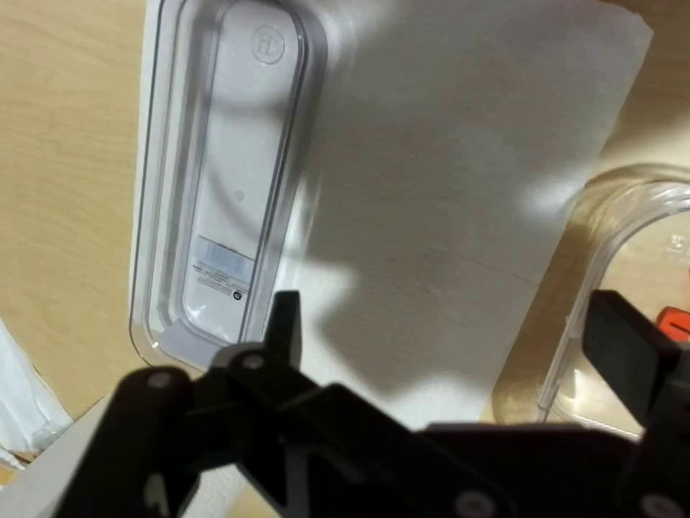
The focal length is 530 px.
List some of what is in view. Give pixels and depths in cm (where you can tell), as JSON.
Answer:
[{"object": "printed label", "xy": [218, 266], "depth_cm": 37.6}, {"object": "clear bowl", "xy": [647, 251]}, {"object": "white paper sheet", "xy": [431, 157], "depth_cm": 30.2}, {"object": "long clear container", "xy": [237, 173]}, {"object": "embossed emblem", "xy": [269, 45], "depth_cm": 31.0}]

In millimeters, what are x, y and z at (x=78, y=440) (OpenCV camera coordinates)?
(-218, 149, 433)

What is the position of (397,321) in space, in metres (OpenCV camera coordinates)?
(0.035, 0.041, 0.346)

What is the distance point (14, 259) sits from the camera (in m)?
0.450

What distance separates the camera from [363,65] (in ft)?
0.975

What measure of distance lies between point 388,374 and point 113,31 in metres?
0.291

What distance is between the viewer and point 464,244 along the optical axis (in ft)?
1.027

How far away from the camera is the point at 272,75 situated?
0.316 meters

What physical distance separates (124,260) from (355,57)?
0.239 meters

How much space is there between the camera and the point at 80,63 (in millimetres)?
360

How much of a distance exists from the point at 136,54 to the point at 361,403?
0.326 meters

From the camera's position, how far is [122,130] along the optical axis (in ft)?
1.206

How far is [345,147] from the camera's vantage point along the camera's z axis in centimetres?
31.7

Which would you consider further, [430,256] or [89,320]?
[89,320]

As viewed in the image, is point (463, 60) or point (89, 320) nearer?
point (463, 60)

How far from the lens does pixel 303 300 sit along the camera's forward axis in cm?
36.5

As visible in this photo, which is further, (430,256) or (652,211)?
(430,256)

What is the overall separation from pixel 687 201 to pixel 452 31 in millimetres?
149
